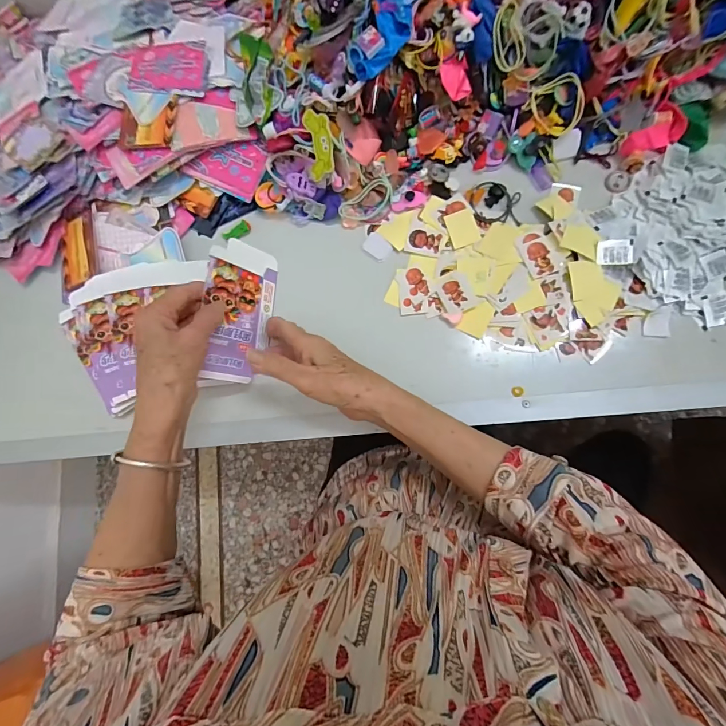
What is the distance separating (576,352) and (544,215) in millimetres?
148

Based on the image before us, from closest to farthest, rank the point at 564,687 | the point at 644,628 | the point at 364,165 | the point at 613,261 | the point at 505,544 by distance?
the point at 564,687 < the point at 644,628 < the point at 505,544 < the point at 613,261 < the point at 364,165

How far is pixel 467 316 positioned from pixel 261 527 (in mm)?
887

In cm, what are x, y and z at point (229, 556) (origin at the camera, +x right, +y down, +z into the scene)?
(-36.1, 52.6, 101.4)

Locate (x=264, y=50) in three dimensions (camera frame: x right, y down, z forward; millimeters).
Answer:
(-99, -314, 376)

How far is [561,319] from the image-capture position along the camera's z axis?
1.243ft

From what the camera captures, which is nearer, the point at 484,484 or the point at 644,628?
the point at 644,628

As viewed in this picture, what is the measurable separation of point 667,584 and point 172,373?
1.215ft

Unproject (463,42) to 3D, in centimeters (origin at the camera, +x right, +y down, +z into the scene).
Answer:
(10.0, -32.0, 37.3)

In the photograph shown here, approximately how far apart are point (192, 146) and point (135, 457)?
0.34m

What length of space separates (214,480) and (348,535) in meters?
0.90

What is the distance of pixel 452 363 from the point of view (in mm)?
394

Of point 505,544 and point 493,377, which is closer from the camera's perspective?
point 505,544

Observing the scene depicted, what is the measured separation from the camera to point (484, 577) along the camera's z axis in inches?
9.73

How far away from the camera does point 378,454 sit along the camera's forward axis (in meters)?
0.49

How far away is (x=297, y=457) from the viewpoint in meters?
1.04

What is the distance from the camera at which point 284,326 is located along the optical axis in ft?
1.20

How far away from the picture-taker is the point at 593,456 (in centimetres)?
62.0

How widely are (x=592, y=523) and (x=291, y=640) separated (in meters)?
0.21

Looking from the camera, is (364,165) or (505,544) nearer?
(505,544)

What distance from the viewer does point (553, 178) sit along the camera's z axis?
409 millimetres

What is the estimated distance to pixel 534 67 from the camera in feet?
1.27

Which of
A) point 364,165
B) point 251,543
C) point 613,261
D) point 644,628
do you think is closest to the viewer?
point 644,628
